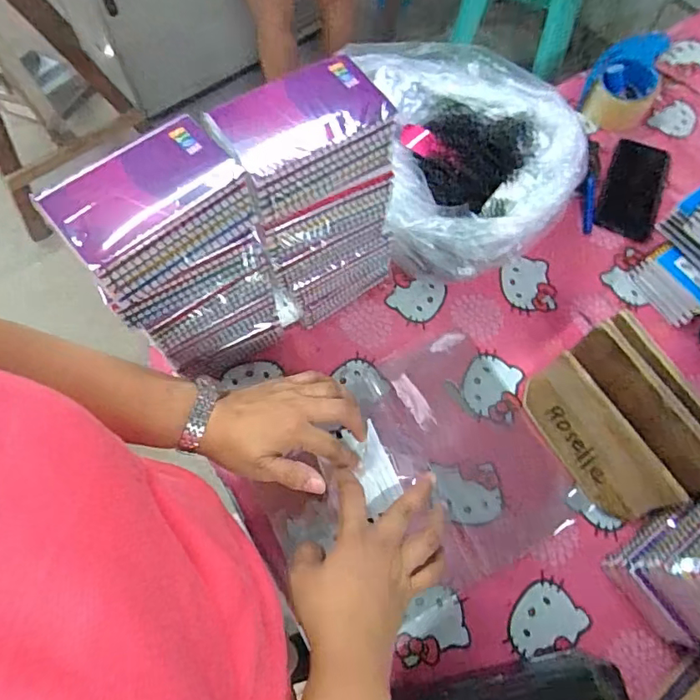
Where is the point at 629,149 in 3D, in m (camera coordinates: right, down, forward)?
(0.407, -0.291, 0.742)

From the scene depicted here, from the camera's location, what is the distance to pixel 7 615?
16.6cm

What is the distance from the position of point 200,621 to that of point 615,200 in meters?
0.78

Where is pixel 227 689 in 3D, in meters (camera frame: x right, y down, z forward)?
(-0.056, 0.156, 0.235)

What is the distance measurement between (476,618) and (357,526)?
0.23 meters

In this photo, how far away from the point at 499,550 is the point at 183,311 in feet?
1.36

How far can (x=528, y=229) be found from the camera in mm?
567

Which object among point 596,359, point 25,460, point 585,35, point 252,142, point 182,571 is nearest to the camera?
point 25,460

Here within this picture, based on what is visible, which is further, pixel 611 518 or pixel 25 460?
pixel 611 518

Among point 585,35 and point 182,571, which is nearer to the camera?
point 182,571

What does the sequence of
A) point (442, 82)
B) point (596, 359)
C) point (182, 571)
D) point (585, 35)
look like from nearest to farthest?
point (182, 571), point (596, 359), point (442, 82), point (585, 35)

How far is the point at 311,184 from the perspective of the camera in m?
0.42

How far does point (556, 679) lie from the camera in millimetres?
442

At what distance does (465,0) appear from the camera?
1.64 meters

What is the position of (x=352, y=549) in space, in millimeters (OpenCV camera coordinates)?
(2, 151, 385)

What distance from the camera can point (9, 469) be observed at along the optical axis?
0.632 feet

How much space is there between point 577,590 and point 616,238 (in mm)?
457

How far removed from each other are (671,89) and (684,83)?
1.36 inches

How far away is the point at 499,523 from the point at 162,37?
61.62 inches

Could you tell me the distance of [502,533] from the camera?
55.7 cm

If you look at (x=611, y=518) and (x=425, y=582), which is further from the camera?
(x=611, y=518)

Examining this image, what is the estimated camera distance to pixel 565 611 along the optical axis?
526 millimetres

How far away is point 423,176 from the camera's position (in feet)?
1.93
